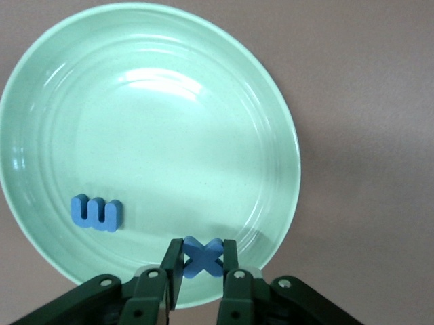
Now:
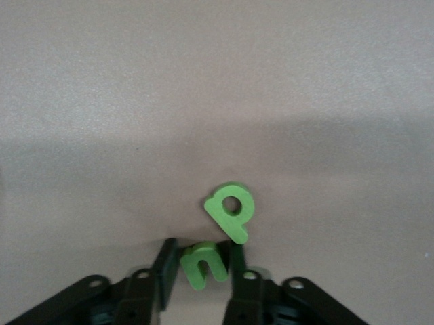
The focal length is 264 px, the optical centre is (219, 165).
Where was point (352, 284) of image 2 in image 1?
out of view
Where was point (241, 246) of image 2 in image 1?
on the gripper
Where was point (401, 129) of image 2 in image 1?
out of view
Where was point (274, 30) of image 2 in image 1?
out of view
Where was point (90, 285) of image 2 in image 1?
on the gripper
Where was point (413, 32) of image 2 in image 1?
out of view
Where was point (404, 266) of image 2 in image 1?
out of view
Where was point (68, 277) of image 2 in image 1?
[355, 298]
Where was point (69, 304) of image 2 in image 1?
on the gripper
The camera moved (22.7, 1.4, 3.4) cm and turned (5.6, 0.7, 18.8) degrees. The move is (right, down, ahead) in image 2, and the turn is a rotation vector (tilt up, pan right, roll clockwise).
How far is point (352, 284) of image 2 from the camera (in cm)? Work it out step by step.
Same point in image 1: out of view, so can't triangulate
Depth by eye ≈ 15.8 cm
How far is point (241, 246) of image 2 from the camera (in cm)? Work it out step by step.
Same point in image 1: it moves with the camera, so can't triangulate
Depth by eye ≈ 15.0 cm
